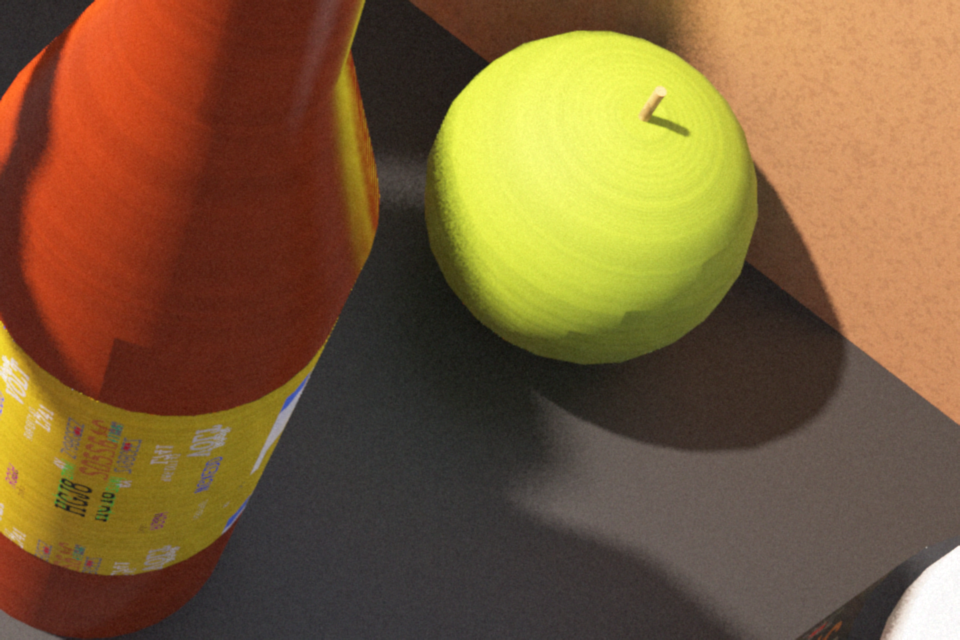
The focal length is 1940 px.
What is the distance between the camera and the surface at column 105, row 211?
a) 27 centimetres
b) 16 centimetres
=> a
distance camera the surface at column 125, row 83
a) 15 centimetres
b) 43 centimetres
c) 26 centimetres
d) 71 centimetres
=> c
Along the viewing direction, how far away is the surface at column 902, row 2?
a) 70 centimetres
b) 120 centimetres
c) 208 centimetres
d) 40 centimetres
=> d
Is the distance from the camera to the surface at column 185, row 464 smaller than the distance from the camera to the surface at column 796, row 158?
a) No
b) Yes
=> b
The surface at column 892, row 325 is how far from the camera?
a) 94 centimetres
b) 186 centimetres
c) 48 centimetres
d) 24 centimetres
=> c
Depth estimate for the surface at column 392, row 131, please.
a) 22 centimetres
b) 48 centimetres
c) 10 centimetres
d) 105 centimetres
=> b
